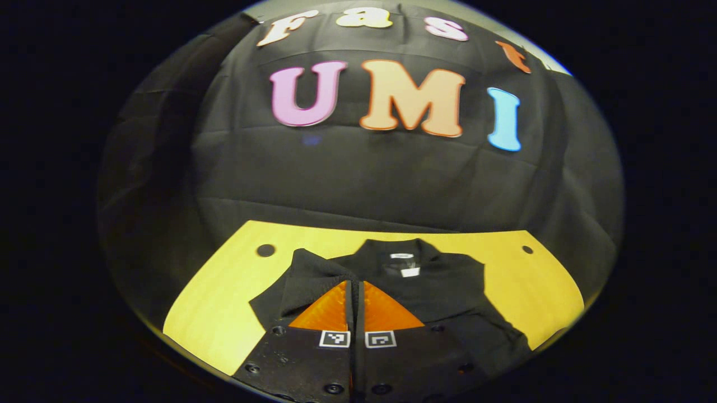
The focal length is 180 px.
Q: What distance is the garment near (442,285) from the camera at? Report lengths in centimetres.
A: 28.3
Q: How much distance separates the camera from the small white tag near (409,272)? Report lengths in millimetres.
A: 327
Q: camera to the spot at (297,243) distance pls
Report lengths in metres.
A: 0.417
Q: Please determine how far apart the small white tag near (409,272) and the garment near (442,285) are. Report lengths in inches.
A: 3.0
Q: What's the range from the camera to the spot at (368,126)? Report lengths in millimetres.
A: 523
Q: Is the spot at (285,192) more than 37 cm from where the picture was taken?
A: yep
